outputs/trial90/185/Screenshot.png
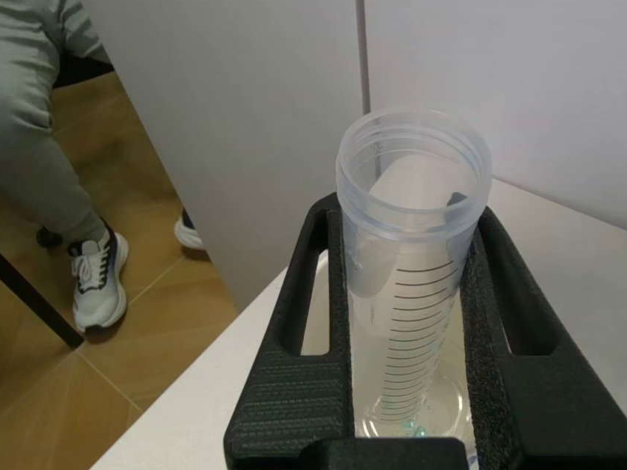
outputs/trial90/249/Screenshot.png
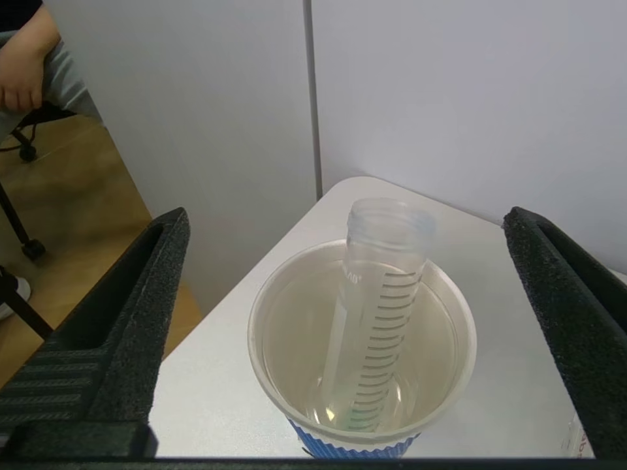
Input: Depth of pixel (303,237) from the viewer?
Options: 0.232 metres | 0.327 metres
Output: 0.327 metres
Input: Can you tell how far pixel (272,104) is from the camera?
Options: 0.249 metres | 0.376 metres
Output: 0.376 metres
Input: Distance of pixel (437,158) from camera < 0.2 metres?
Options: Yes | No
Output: No
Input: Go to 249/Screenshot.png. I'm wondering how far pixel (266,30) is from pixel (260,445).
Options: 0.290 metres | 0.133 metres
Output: 0.290 metres
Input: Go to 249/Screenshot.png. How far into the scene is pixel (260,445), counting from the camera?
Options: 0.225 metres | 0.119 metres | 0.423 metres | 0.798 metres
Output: 0.225 metres
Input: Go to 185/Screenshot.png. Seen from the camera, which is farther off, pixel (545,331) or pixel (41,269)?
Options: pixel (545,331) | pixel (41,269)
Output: pixel (41,269)
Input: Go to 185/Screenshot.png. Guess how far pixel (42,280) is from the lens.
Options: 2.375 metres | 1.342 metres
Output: 1.342 metres
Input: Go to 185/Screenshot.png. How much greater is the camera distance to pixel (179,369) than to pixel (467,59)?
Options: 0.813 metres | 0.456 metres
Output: 0.813 metres
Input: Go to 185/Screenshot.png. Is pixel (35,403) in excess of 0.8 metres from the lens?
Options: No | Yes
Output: Yes
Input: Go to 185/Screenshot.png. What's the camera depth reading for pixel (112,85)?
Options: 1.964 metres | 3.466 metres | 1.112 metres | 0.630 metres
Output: 1.964 metres
